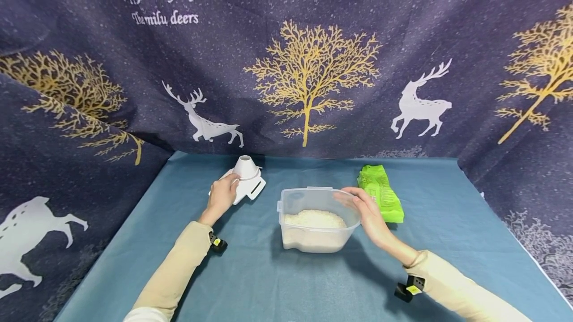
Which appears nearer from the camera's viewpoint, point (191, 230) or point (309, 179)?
point (191, 230)

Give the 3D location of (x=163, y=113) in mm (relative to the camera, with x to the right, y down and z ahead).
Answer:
(-339, -145, 574)

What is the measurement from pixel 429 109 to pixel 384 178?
9.58 inches

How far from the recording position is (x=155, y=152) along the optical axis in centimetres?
60.1

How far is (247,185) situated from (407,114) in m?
0.503

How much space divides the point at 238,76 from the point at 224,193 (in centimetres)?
30.4

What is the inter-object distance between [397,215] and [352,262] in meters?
0.166

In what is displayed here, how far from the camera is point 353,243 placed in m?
0.514

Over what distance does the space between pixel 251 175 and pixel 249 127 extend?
15.6cm

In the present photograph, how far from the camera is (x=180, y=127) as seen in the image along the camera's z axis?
2.025 feet

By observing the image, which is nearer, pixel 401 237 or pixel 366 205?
pixel 366 205

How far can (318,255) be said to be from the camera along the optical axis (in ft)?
1.609

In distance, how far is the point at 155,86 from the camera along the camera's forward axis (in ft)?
1.729

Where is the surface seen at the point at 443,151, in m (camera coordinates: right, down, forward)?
(0.520, -0.037, 0.699)

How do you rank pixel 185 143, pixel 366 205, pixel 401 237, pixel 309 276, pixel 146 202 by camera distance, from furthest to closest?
1. pixel 185 143
2. pixel 146 202
3. pixel 401 237
4. pixel 309 276
5. pixel 366 205

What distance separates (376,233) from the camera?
37.7 centimetres

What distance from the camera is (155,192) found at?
61.2 cm

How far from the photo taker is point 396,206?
539mm

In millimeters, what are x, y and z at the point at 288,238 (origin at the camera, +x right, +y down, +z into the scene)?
(2, 190, 466)

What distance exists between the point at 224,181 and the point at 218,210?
8.1cm

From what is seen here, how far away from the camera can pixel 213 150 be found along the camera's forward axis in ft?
2.344

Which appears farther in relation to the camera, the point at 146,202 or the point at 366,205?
the point at 146,202

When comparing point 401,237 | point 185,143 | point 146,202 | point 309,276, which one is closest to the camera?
point 309,276
